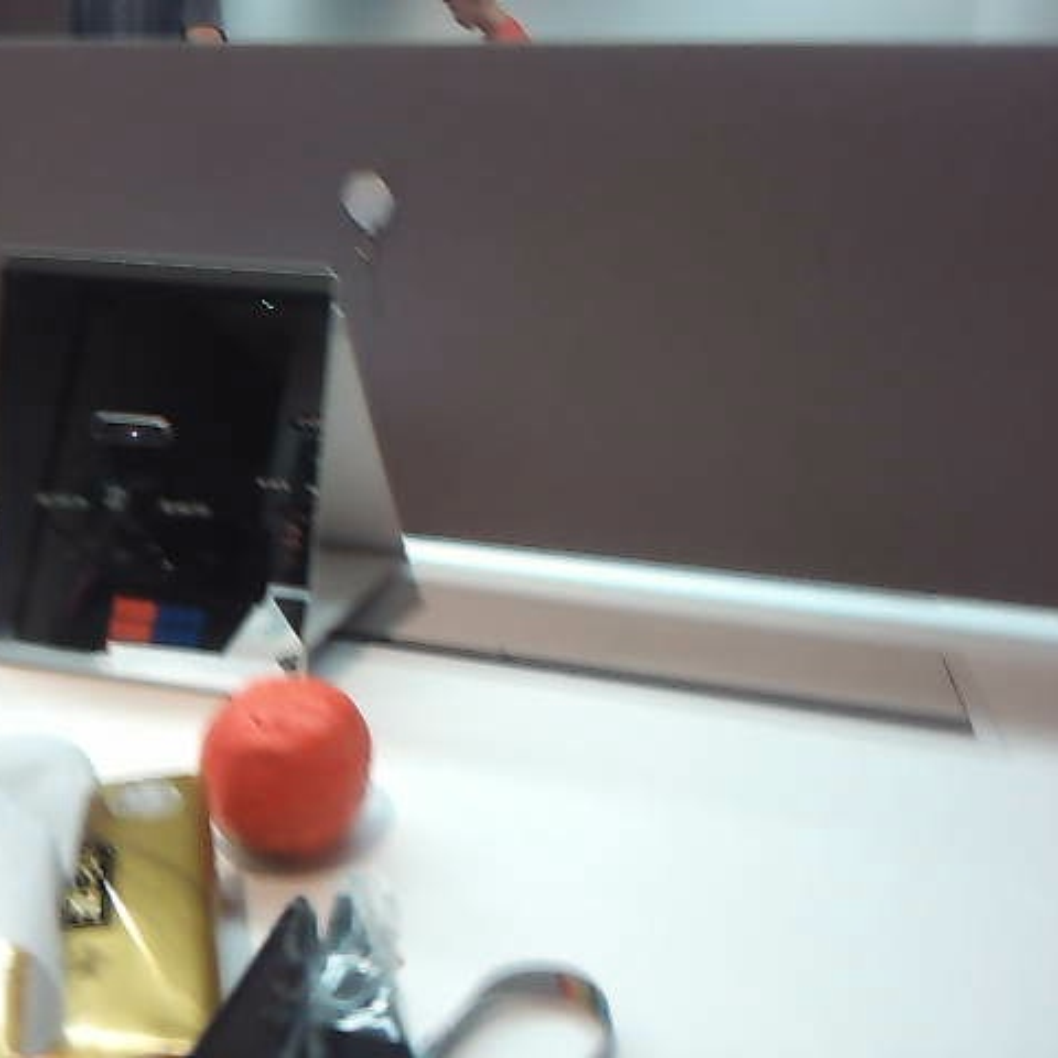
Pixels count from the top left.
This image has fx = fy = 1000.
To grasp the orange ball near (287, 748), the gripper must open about 0.07 meters.
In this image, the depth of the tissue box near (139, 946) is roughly 0.29 meters.
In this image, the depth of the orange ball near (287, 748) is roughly 0.39 meters.
